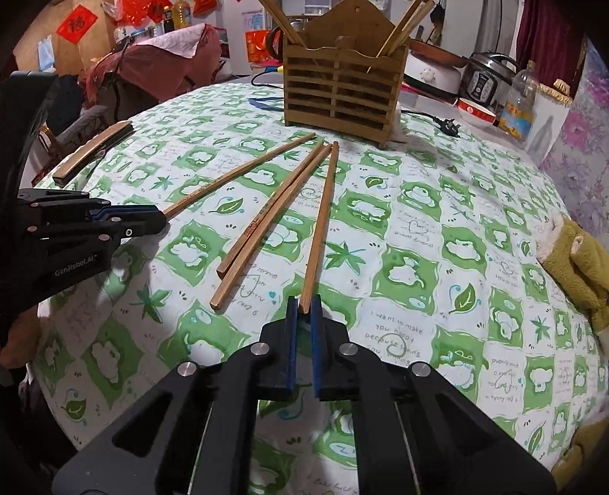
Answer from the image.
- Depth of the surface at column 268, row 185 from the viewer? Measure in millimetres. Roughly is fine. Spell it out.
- one hundred ninety-seven millimetres
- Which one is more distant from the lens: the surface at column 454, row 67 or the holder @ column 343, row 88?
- the surface at column 454, row 67
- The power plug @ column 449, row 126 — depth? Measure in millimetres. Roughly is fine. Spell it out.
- three hundred thirty-one millimetres
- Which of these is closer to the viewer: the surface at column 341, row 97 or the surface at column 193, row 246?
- the surface at column 193, row 246
